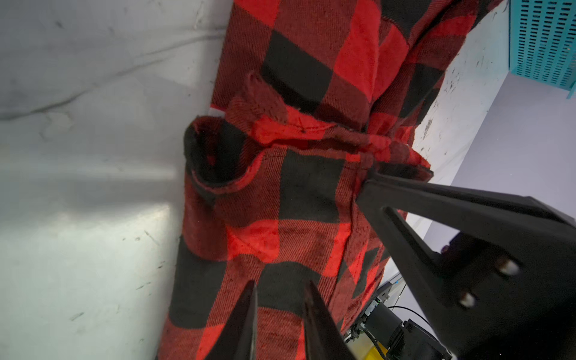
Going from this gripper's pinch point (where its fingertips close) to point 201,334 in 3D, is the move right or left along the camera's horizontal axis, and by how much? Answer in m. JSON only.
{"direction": "left", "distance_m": 0.045}

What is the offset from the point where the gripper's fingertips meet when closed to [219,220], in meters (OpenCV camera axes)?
(-0.031, -0.031, 0.005)

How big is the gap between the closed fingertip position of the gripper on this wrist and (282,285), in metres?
0.049

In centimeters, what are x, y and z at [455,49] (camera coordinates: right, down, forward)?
(13.6, -9.5, 16.0)

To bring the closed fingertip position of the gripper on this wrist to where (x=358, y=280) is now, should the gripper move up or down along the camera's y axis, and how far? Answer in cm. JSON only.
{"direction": "down", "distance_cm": 2.9}

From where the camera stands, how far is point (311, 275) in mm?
139

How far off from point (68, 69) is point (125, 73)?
0.016 m

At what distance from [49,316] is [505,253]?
0.661 feet

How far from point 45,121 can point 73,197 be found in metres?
0.029

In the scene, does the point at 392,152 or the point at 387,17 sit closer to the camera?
the point at 387,17

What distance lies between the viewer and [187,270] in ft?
0.331

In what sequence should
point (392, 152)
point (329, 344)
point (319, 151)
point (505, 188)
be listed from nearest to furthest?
point (329, 344) → point (319, 151) → point (392, 152) → point (505, 188)

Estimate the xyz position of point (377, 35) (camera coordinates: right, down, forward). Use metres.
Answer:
(0.053, -0.075, 0.114)

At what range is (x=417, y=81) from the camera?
0.545 feet

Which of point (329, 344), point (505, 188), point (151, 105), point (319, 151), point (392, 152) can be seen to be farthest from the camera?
point (505, 188)

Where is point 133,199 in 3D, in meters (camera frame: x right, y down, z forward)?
(-0.071, 0.010, 0.096)

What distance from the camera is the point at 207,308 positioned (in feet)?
0.356

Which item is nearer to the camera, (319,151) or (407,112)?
(319,151)

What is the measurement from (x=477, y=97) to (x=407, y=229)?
1.401ft

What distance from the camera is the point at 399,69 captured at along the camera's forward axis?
0.163 metres

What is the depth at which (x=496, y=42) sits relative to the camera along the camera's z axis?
0.329 m

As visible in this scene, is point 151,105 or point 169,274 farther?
point 169,274

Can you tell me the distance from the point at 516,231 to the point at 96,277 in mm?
185

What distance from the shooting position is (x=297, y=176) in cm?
10.8

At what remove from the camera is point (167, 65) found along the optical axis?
8.5cm

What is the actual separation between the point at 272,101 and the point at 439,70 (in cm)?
16.4

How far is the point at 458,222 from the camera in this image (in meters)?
0.091
